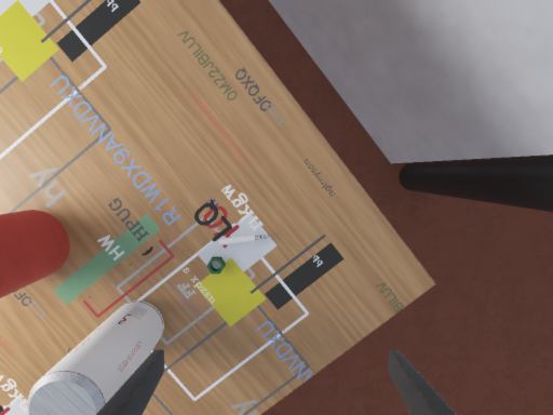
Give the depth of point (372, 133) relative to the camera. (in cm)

102.0 cm

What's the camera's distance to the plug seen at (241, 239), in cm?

34.5 cm

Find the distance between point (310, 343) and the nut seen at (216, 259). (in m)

0.136 m

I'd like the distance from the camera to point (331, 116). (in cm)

104.4 cm

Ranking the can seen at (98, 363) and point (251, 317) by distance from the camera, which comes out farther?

Point (251, 317)

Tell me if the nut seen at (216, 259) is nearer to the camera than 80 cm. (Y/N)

Y

